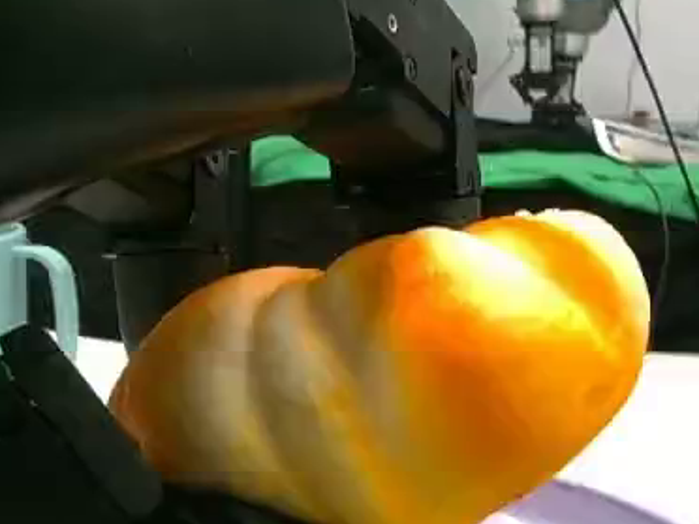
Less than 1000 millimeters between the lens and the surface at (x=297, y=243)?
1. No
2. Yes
2.
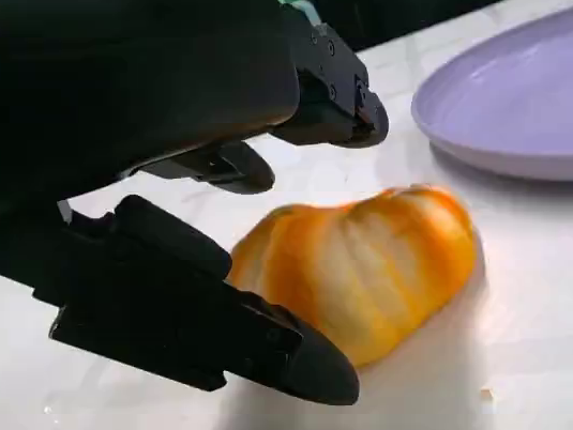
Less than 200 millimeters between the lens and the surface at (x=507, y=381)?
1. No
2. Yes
2.
